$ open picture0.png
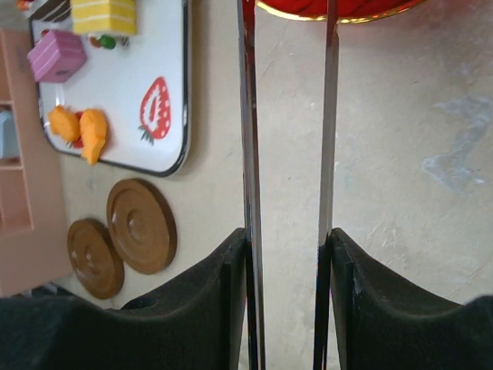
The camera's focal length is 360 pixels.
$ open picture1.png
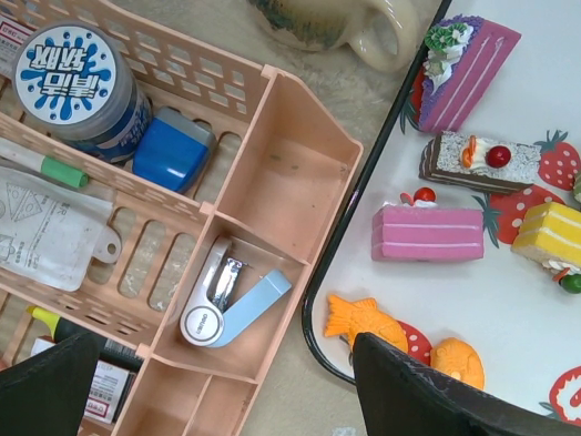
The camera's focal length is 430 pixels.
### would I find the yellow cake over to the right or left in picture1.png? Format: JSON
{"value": "right"}

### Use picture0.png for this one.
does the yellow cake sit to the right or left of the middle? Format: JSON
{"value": "left"}

